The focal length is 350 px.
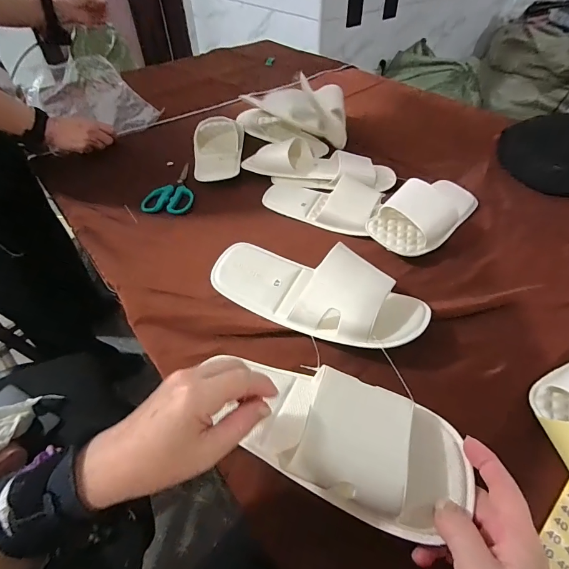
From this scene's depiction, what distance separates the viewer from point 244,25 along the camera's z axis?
216.9 centimetres

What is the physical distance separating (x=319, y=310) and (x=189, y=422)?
0.214 metres

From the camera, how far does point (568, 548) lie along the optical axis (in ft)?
0.940

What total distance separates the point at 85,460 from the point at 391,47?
7.966 feet

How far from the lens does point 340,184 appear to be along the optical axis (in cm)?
57.6

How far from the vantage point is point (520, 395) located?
374mm

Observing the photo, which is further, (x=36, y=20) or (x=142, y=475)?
(x=36, y=20)

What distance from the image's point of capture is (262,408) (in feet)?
0.886

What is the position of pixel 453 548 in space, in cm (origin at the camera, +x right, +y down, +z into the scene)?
(11.3, 17.6, 23.7)

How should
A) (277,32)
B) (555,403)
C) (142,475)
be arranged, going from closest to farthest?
1. (142,475)
2. (555,403)
3. (277,32)

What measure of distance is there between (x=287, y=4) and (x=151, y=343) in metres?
1.975

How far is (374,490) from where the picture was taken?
0.261 metres

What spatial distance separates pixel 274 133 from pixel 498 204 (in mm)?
512

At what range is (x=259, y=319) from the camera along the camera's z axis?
0.451 meters

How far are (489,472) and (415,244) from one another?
12.77 inches

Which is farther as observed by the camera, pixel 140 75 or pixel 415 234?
pixel 140 75

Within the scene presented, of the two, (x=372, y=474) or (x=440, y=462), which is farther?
(x=440, y=462)

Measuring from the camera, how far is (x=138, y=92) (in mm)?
1072

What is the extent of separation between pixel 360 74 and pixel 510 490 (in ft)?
4.232

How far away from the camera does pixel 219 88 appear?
3.807 ft

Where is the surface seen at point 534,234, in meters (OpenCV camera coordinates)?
(0.404, -0.080, 0.573)

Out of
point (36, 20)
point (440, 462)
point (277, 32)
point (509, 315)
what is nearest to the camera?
point (440, 462)

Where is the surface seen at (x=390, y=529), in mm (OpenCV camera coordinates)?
(80, 185, 268)
